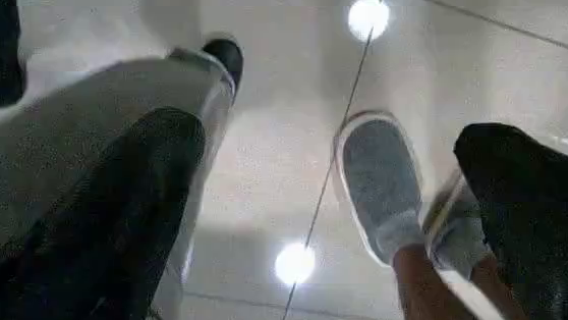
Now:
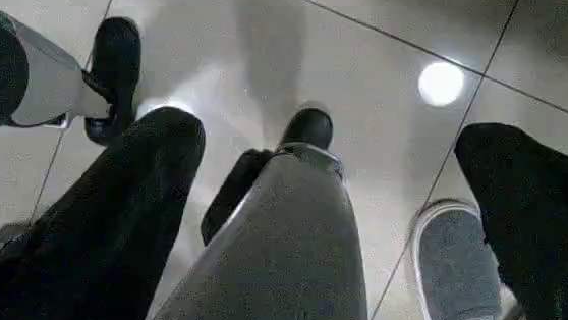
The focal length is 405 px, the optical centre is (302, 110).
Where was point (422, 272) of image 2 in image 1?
[348, 182]
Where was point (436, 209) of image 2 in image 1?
[354, 123]
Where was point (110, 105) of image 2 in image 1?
out of view
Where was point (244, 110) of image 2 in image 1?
[146, 49]
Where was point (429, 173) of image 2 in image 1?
[344, 89]
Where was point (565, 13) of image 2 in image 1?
out of view
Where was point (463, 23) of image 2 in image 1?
out of view
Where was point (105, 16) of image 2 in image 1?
out of view
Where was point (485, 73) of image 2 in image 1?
out of view
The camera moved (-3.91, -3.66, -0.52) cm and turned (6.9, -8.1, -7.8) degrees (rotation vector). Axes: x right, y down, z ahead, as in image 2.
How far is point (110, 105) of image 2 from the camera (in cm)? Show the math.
Same point in image 1: out of view, so can't triangulate
Depth ~ 52.1 cm
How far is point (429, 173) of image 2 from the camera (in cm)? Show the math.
Same point in image 1: (344, 89)
Lens distortion: small
Without the rotation = (344, 89) rotated by (-6.9, 8.1, 7.8) degrees = (402, 148)
Parallax in x = 402 - 429 = -27 px
Pixels from centre = 402 - 302 = 100 px
Depth = (focal length * move right - pixels from centre * move ahead) / parallax = (405 * (-3.91) - 100 * (-0.52)) / (-27) = (-1583.55 - (-52)) / (-27) = -1531.55 / (-27) = 56.7 cm
